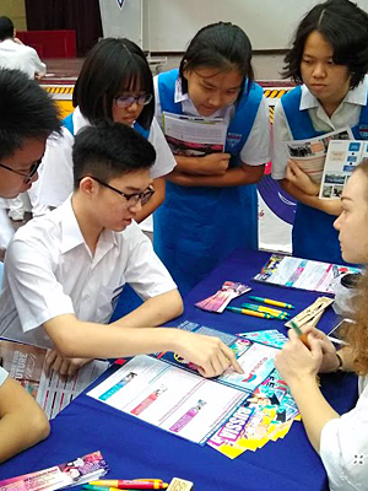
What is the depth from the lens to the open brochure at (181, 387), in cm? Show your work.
Edge pixels: (87, 395), (275, 349)
Real size parallel to the image plane ≈ 40.1 cm
Size in the image = √((275 - 87)² + (395 - 349)²) = 194 px
Focal length ≈ 560 px
Distance from the camera = focal length · real size / size in the image = 560 · 40.1 / 194 = 115.8 cm
